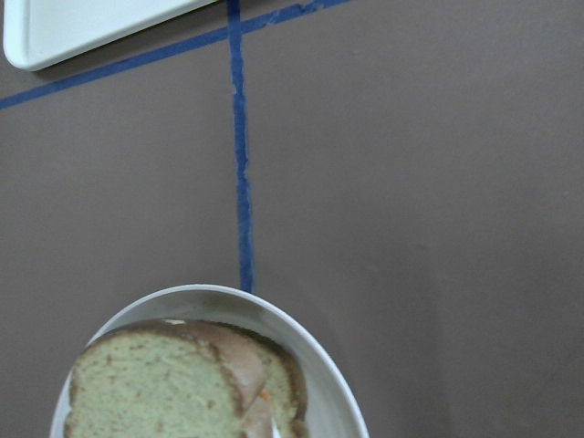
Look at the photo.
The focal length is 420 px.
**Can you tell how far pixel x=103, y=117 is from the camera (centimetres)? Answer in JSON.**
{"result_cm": 32.5}

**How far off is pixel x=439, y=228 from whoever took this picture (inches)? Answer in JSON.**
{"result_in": 9.1}

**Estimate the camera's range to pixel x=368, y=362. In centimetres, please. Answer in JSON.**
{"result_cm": 23.3}

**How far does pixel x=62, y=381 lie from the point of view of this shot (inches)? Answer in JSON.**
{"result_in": 11.7}

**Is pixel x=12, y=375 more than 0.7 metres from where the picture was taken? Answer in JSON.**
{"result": false}

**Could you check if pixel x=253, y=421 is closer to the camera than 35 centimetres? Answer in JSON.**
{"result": true}

